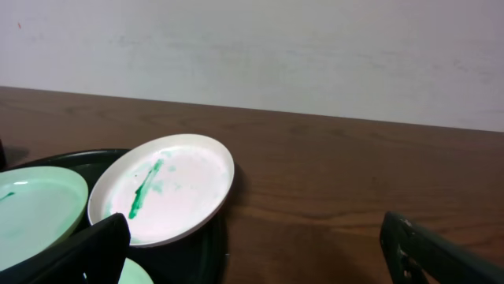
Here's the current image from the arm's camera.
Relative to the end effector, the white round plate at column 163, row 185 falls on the left.
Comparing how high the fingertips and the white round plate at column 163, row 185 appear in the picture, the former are lower.
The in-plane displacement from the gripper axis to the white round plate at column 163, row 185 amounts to 0.118m to the left and 0.126m down.
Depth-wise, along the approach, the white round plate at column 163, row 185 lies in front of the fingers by 0.215m.
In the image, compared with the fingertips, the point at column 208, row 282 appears lower.
